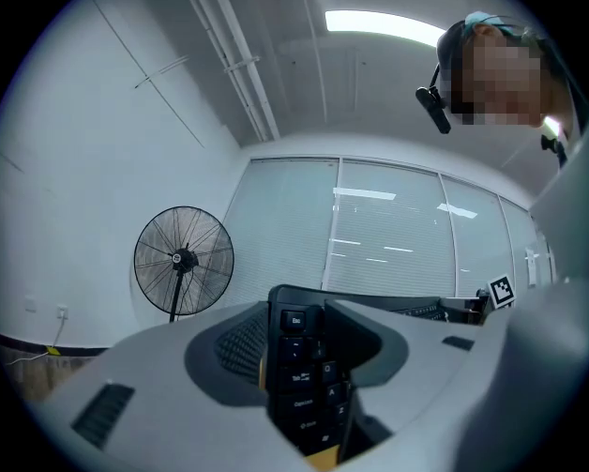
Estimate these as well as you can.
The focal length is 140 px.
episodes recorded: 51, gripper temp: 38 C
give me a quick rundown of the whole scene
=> A wide fisheye view looks up from a gripper holding a black keyboard into a white-walled room. Behind it are a black fan, a row of glass panels and pipes along the ceiling. A person with a pixelated face leans in at the upper right.
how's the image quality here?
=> It's brightly lit and fairly clear, with strong fisheye distortion, dark corners and a blurry shape at the lower right.
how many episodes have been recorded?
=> 51 episodes
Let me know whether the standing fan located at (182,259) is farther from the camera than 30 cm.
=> yep
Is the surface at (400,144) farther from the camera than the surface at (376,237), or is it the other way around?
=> the surface at (400,144)
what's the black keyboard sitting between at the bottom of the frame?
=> the gripper's two jaws
